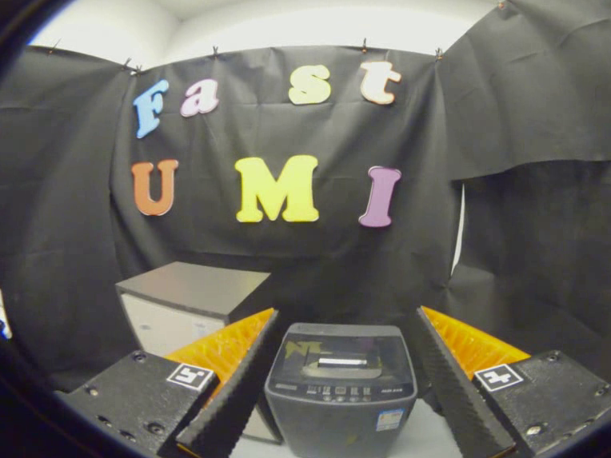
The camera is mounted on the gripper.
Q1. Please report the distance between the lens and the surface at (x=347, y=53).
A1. The z-distance from the camera to the surface at (x=347, y=53) is 96.6 centimeters.

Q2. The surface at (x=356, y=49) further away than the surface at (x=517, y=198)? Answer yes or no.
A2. yes

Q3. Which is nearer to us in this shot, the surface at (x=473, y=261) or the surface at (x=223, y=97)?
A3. Out of the surface at (x=473, y=261) and the surface at (x=223, y=97), closest to the camera is the surface at (x=473, y=261).

